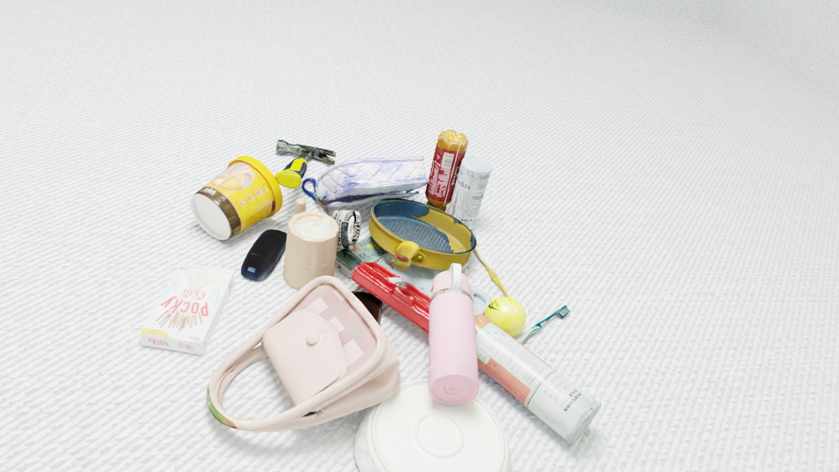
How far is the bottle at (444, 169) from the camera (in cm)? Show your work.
Edge pixels: (455, 131), (434, 206)
Actual size parallel to the image plane ≈ 15.2 cm
Size in the image = sqrt((455 - 434)^2 + (206 - 131)^2) = 78 px
Focal length ≈ 600 px
Distance from the camera = focal length * actual size / size in the image = 600 * 15.2 / 78 = 116.9 cm
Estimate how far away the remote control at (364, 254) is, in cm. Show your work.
Edge pixels: (337, 268), (377, 245)
Actual size parallel to the image plane ≈ 8.2 cm
Size in the image = sqrt((377 - 337)^2 + (268 - 245)^2) = 46 px
Distance from the camera = focal length * actual size / size in the image = 600 * 8.2 / 46 = 107.0 cm
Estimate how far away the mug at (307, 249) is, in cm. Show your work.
Edge pixels: (304, 199), (294, 289)
Actual size parallel to the image plane ≈ 14.7 cm
Size in the image = sqrt((304 - 294)^2 + (289 - 199)^2) = 91 px
Distance from the camera = focal length * actual size / size in the image = 600 * 14.7 / 91 = 96.9 cm
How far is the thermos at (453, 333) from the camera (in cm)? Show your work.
Edge pixels: (453, 263), (453, 405)
Actual size parallel to the image plane ≈ 19.6 cm
Size in the image = 405 - 263 = 142 px
Distance from the camera = focal length * actual size / size in the image = 600 * 19.6 / 142 = 82.8 cm
